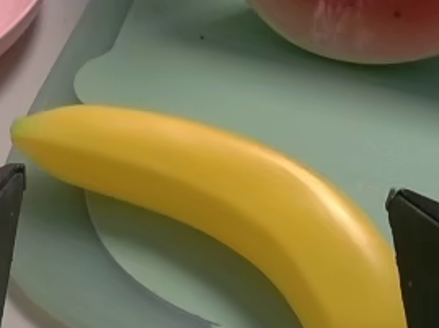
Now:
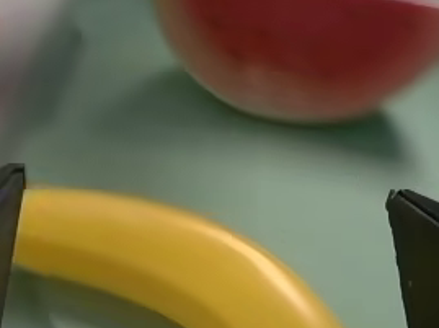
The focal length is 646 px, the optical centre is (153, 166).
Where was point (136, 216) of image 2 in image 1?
[195, 133]
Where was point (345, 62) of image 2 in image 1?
out of view
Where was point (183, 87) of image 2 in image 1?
[247, 25]
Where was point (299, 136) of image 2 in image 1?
[364, 78]
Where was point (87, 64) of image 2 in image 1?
out of view
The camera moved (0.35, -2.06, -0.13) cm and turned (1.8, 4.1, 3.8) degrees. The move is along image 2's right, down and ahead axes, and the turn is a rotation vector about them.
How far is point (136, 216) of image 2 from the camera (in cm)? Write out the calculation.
In image 1: (195, 133)
Lens distortion: small
Without the rotation = (195, 133) rotated by (-1.8, -4.1, -3.8) degrees = (147, 152)
Parallax in y = 152 − 216 = -64 px
Pixels from centre = 152 − 166 = -14 px
Depth = (focal length × move down − pixels from centre × move ahead) / parallax = (646 × (-2.06) − (-14) × (-0.13)) / (-64) = (-1330.76 − 1.82) / (-64) = -1332.58 / (-64) = 20.8 cm
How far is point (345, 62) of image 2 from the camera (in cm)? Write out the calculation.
In image 1: out of view, so can't triangulate
Depth ≈ 24.8 cm
